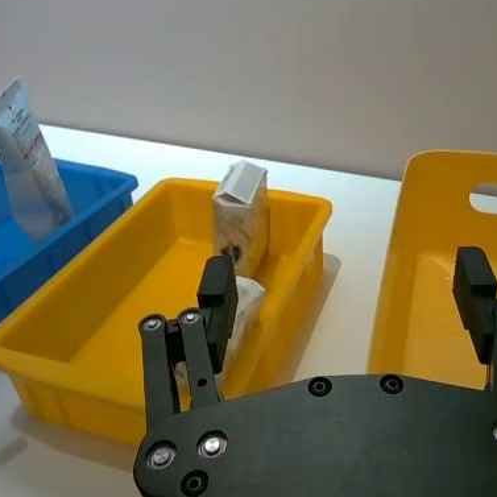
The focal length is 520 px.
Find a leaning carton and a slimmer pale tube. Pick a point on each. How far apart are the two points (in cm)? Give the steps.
Leaning carton: at (247, 302), depth ~ 31.9 cm
Slimmer pale tube: at (27, 157), depth ~ 45.0 cm
Difference across the image ~ 23.4 cm
Depth difference = 45.0 - 31.9 = 13.1 cm
Distance = sqrt(difference across the image**2 + depth difference**2) = sqrt(23.4**2 + 13.1**2) = 26.8 cm
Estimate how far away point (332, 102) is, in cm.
64.9
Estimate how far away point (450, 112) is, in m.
0.609
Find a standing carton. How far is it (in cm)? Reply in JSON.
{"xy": [240, 215], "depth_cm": 42.0}
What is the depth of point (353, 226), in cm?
57.4
